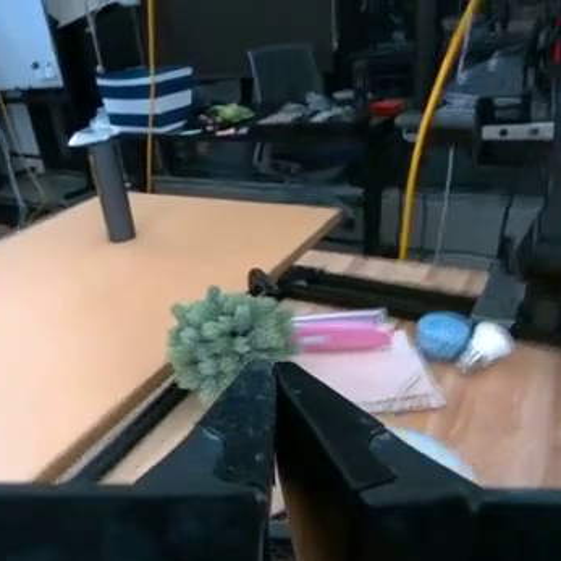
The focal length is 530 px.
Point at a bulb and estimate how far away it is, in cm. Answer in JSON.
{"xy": [492, 345], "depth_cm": 61.5}
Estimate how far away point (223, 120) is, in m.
2.419
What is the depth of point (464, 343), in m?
0.628
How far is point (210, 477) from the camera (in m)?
0.060
